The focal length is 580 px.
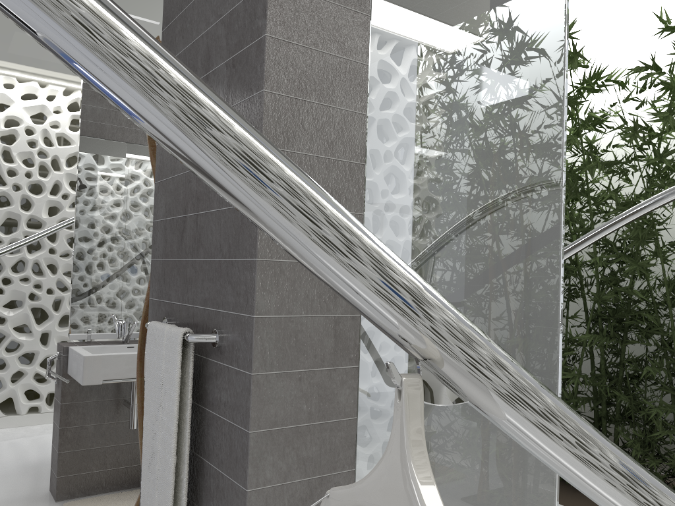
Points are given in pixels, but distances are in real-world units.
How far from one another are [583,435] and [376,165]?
3.65 feet

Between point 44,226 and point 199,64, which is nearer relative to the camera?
point 199,64

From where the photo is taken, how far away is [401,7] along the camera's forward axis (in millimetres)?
1631

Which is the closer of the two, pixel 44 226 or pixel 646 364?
pixel 646 364

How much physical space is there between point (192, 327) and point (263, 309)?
0.39 m

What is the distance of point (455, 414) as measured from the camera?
173 cm

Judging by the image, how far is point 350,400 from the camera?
1514 millimetres

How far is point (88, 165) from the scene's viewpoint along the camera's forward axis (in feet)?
11.3

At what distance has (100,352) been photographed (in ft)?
10.8

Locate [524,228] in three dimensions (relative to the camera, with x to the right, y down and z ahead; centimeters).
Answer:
(62, -8, 193)

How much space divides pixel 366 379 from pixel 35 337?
15.4 ft

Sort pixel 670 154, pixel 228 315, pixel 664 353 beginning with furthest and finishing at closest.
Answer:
1. pixel 664 353
2. pixel 670 154
3. pixel 228 315

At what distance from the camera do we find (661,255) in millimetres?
3922

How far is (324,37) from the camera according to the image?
4.86ft

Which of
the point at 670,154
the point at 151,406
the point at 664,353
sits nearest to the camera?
the point at 151,406

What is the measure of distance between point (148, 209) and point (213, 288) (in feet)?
7.43

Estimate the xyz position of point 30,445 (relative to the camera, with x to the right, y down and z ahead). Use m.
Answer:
(-2.20, 1.38, 4.19)

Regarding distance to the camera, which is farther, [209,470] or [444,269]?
[444,269]

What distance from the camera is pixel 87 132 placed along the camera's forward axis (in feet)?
11.3

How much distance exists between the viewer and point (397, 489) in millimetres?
497

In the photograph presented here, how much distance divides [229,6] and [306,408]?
3.53 feet

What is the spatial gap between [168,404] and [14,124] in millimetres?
5152

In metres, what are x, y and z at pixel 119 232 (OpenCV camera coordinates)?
(-1.32, -0.13, 3.53)
